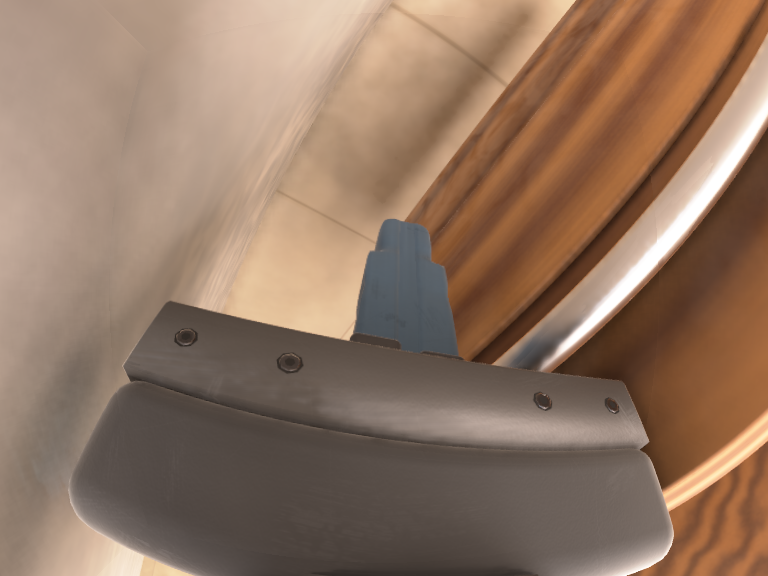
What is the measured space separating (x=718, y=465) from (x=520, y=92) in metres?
0.288

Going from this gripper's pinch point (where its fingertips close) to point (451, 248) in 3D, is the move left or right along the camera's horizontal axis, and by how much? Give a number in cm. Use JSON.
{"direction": "right", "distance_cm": 3.8}

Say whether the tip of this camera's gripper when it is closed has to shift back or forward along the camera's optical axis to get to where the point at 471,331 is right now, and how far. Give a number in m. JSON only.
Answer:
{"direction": "forward", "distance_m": 0.022}

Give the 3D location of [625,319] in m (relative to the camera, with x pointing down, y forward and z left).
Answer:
(0.011, 0.103, -0.085)

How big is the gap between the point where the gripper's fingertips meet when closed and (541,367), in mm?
79

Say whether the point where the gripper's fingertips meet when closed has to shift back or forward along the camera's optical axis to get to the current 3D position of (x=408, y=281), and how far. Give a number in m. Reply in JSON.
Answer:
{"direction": "back", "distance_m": 0.041}

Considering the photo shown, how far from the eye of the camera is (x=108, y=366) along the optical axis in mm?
73

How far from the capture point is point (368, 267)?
111 millimetres

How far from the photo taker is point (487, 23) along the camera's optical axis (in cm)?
37.4

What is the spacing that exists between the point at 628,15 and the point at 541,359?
232mm

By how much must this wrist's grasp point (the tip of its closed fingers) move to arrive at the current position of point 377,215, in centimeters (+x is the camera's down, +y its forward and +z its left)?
(-9.6, 40.2, 1.8)

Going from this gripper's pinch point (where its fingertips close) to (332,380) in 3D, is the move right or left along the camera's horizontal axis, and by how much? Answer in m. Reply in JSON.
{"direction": "left", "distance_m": 0.016}

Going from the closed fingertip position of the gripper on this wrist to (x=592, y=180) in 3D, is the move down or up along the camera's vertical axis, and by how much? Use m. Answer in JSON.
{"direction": "up", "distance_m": 0.029}

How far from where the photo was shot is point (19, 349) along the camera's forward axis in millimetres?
29

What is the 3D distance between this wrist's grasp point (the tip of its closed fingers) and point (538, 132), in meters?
0.127

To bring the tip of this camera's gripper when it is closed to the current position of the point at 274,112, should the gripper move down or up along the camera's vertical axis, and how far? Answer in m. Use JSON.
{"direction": "up", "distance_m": 0.062}

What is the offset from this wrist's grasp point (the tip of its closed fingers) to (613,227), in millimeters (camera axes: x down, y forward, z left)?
(-5, -29, -88)

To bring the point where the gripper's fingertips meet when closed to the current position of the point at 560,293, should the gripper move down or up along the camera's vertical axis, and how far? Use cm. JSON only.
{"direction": "down", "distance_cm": 2.3}

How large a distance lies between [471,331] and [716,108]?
160 millimetres

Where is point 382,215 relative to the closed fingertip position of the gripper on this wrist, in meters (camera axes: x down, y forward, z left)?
(-0.096, 0.402, 0.010)
